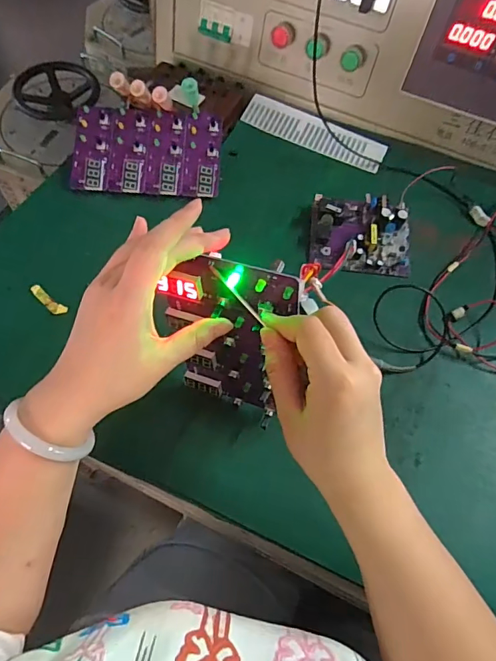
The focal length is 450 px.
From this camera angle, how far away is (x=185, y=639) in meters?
0.279

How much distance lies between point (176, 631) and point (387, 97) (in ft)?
2.062

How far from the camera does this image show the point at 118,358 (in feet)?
0.945

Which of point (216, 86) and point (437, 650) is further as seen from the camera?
point (216, 86)

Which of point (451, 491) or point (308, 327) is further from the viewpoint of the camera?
point (451, 491)

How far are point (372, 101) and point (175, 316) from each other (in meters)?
0.435

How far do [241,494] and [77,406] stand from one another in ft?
0.710

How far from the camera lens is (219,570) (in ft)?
1.772

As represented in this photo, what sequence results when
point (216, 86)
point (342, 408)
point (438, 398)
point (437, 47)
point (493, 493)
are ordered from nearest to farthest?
1. point (342, 408)
2. point (493, 493)
3. point (438, 398)
4. point (437, 47)
5. point (216, 86)

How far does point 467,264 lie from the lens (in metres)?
0.557

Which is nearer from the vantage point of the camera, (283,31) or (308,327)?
(308,327)

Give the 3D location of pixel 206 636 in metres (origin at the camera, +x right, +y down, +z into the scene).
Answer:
(-0.026, 0.193, 0.285)

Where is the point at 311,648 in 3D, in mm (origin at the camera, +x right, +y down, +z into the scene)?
(42, 210, 300)

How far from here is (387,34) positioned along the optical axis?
55.3 centimetres

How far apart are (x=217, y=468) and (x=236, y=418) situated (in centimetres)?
5.2

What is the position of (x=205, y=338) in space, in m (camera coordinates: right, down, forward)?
(-0.031, 0.005, 0.323)

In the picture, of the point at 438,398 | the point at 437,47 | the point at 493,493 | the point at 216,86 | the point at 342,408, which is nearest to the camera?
the point at 342,408

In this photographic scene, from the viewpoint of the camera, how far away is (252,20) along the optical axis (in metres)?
0.610

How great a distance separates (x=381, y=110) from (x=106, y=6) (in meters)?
0.834

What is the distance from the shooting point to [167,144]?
58.4cm

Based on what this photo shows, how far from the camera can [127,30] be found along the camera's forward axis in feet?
3.445

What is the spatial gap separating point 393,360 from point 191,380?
8.90 inches

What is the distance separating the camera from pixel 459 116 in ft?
1.896
